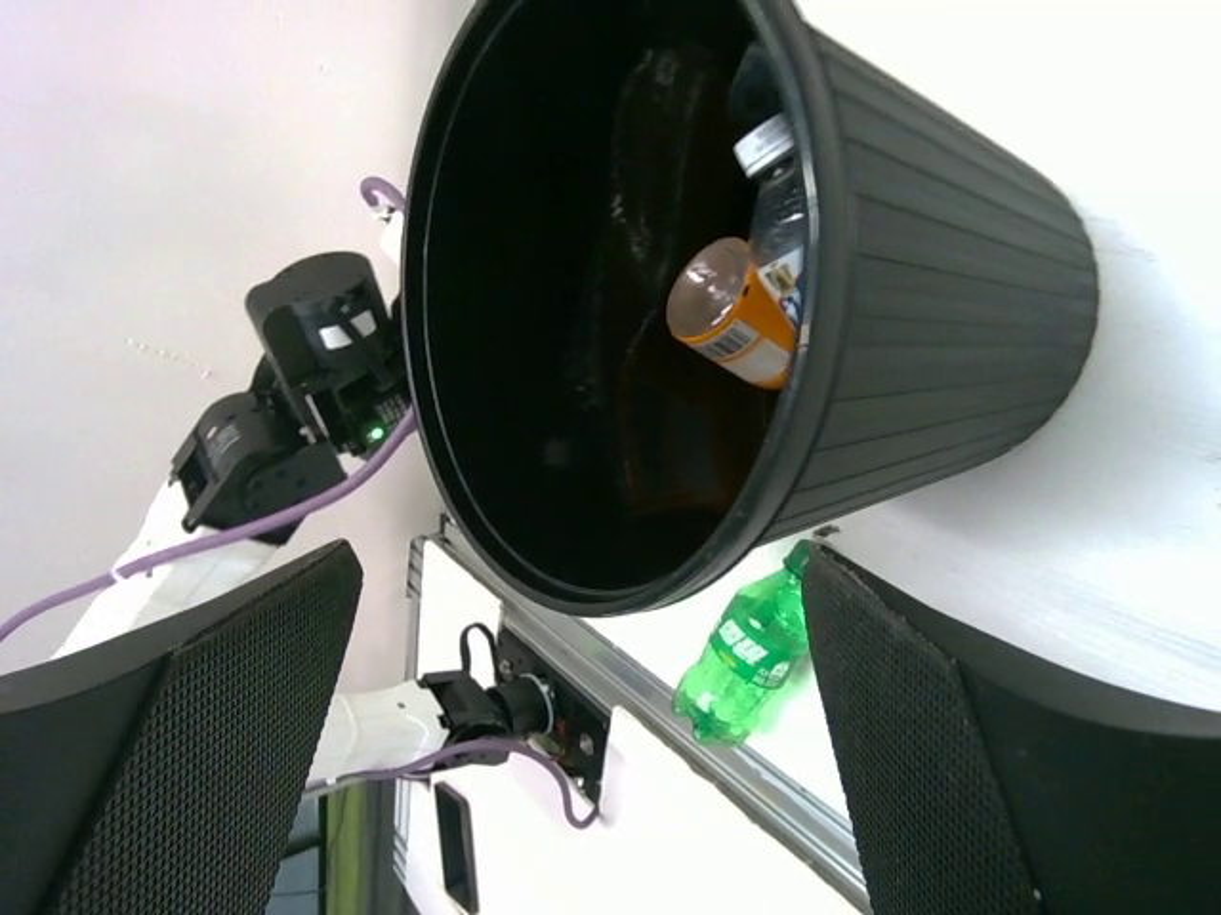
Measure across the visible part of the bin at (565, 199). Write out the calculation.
Physical span ~ 32.7 cm
Opposite edges: (407, 307), (1096, 307)
Span in the image = 1096 - 407 = 689 px
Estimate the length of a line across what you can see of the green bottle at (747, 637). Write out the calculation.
Physical span ~ 5.6 cm
Opposite edges: (722, 619), (791, 670)
Span in the image = sqrt((791 - 722)**2 + (670 - 619)**2) = 86 px
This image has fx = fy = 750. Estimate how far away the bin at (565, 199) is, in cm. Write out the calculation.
Distance from the camera = focal length * physical span / span in the image = 750 * 32.7 / 689 = 35.6 cm
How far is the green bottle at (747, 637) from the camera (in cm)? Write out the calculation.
Distance from the camera = focal length * physical span / span in the image = 750 * 5.6 / 86 = 48.8 cm
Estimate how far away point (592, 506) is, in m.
0.37
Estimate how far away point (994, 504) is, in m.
0.41
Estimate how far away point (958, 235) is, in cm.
24.0
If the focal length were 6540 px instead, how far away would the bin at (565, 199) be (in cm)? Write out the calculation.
Distance from the camera = focal length * physical span / span in the image = 6540 * 32.7 / 689 = 310.4 cm
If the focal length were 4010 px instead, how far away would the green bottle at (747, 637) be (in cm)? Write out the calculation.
Distance from the camera = focal length * physical span / span in the image = 4010 * 5.6 / 86 = 261.1 cm
